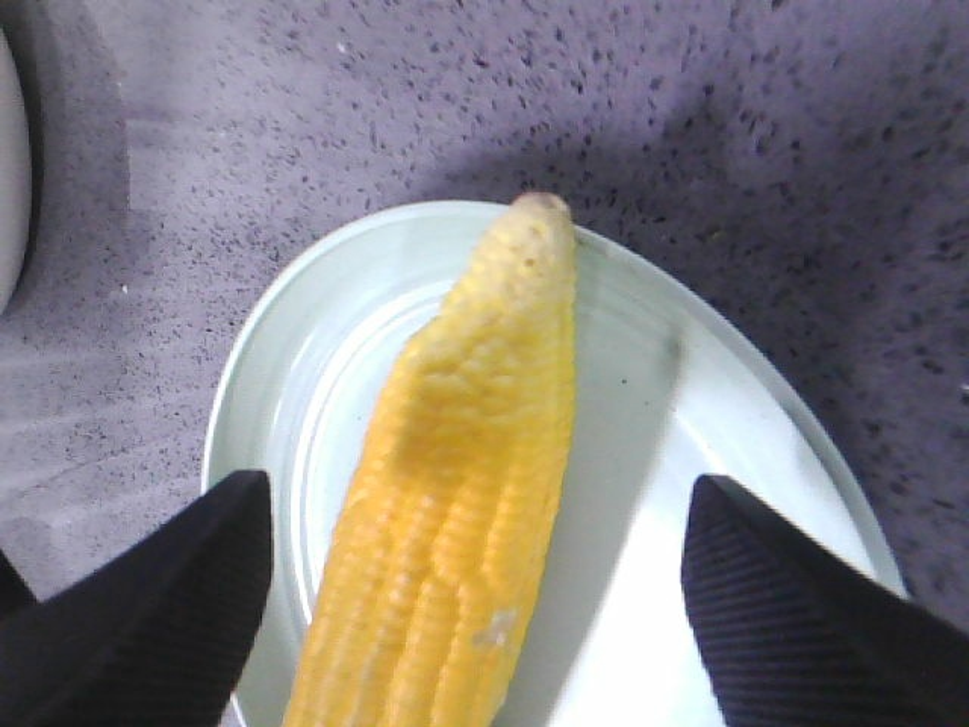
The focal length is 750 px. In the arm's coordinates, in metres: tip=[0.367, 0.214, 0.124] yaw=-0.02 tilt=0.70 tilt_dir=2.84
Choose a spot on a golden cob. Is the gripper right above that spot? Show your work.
Golden cob: at (435, 561)
Where the gripper would land: (536, 495)
Error right in the picture ≈ -0.017 m
Error up in the picture ≈ -0.015 m
Picture right, in the arm's axes = (cos(yaw), sin(yaw)) = (cos(-0.02), sin(-0.02)) = (1.000, -0.020)
Picture up, in the arm's axes = (-sin(yaw), cos(yaw)) = (0.020, 1.000)
Move = error right × picture right + error up × picture up = -0.017 × (1.000, -0.020) + (-0.015) × (0.020, 1.000) = (-0.017, -0.015) m
New position = tip + move = (0.367, 0.214) + (-0.017, -0.015) = (0.350, 0.199) m
Distance to move = √((-0.017)² + (-0.015)²) = 0.023 m
Lined up (within 0.02 m)? 0.023 ≥ 0.02, so no
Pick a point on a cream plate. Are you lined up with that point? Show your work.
Cream plate: at (682, 400)
Where the gripper would land: (536, 495)
Error right in the picture ≈ 0.011 m
Error up in the picture ≈ 0.012 m
Picture right, in the arm's axes = (cos(yaw), sin(yaw)) = (cos(-0.02), sin(-0.02)) = (1.000, -0.020)
Picture up, in the arm's axes = (-sin(yaw), cos(yaw)) = (0.020, 1.000)
Move = error right × picture right + error up × picture up = 0.011 × (1.000, -0.020) + 0.012 × (0.020, 1.000) = (0.011, 0.012) m
New position = tip + move = (0.367, 0.214) + (0.011, 0.012) = (0.378, 0.226) m
Distance to move = √(0.011² + 0.012²) = 0.016 m
Lined up (within 0.02 m)? 0.016 < 0.02, so yes
